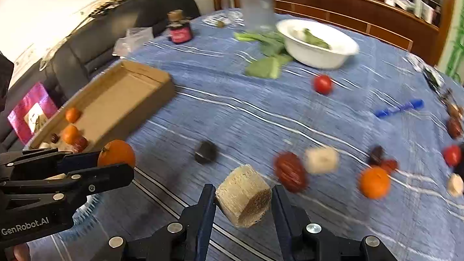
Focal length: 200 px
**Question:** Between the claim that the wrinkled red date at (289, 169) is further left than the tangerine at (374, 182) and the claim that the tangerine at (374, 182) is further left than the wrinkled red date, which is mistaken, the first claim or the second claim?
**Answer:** The second claim

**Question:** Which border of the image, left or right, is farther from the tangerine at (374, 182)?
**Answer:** Left

